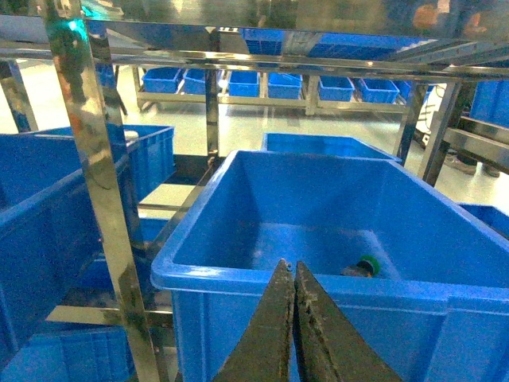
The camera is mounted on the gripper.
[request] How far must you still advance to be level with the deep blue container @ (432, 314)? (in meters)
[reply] 0.102 m
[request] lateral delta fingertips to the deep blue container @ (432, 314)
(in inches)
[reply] 5.1 in to the right
